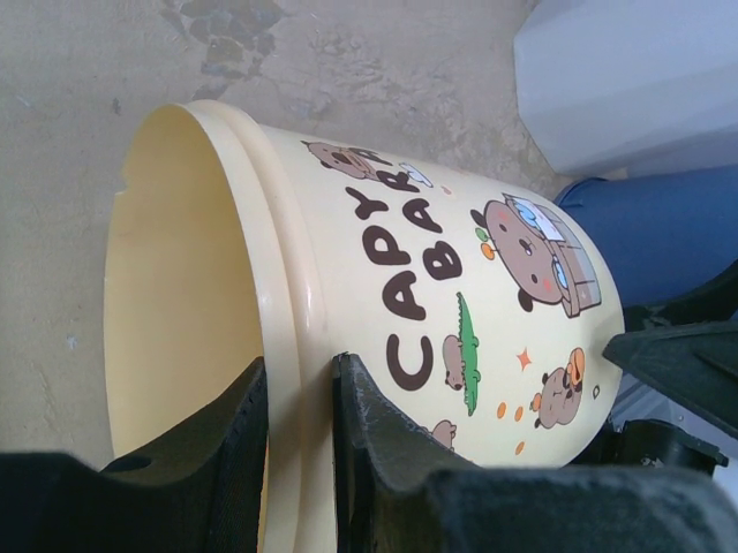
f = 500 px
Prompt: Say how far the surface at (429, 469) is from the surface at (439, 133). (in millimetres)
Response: 488

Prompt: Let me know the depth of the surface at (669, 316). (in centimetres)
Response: 32.2

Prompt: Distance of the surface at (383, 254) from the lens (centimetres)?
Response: 17.4

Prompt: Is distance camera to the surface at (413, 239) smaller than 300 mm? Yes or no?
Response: yes

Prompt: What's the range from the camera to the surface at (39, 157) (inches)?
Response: 11.5

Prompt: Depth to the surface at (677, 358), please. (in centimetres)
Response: 23.3

